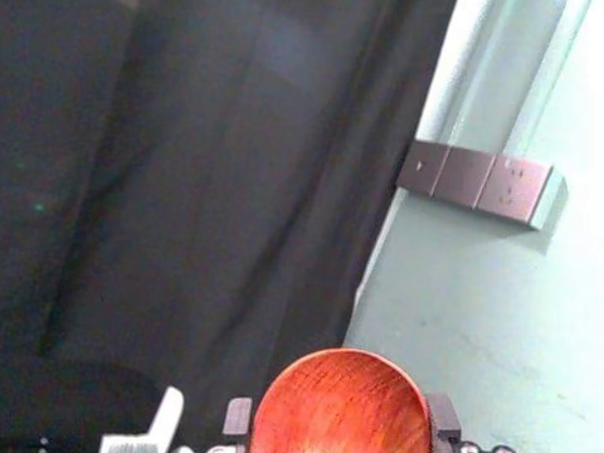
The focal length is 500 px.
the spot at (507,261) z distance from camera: 28.5 inches
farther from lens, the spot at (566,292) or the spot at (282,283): The spot at (282,283)
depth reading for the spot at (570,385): 24.3 inches
